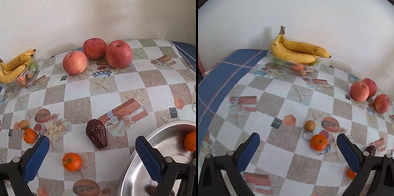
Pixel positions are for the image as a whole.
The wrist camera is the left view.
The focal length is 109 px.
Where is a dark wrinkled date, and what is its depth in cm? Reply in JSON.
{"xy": [97, 136], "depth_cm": 19.0}
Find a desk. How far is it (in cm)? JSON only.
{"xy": [74, 91], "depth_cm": 28.0}
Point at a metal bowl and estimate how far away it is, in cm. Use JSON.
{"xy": [136, 179], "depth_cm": 15.4}
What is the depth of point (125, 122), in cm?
21.5
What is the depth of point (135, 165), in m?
0.16
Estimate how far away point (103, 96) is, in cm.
25.1
